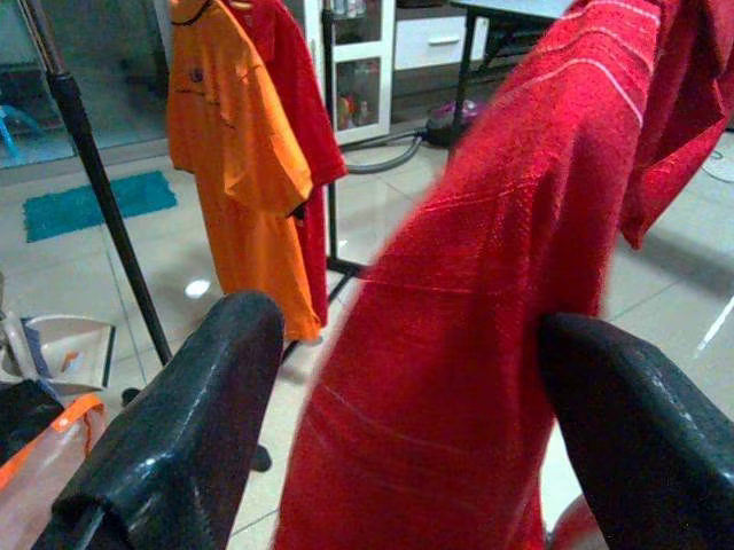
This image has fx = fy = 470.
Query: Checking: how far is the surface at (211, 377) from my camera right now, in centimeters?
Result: Roughly 6.8 centimeters from the viewpoint.
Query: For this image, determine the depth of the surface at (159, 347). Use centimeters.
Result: 80.4 centimeters.
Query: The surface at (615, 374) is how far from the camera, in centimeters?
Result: 7.5 centimeters from the camera.
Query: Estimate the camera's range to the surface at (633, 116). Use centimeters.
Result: Estimated at 10.6 centimeters.
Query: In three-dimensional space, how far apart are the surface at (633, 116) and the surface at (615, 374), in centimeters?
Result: Best guess: 6.4 centimeters.
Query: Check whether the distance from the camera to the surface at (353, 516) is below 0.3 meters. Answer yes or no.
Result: yes
